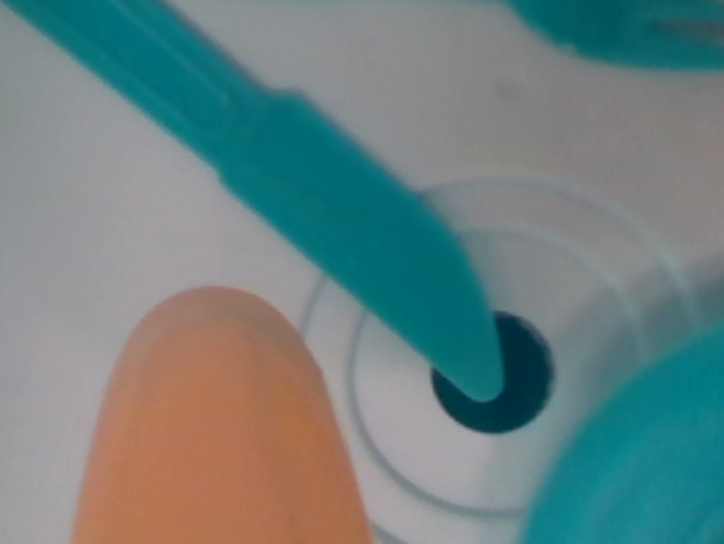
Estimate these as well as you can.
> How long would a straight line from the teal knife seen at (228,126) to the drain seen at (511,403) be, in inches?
approx. 2.3 in
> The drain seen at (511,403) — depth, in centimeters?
approx. 25.6 cm
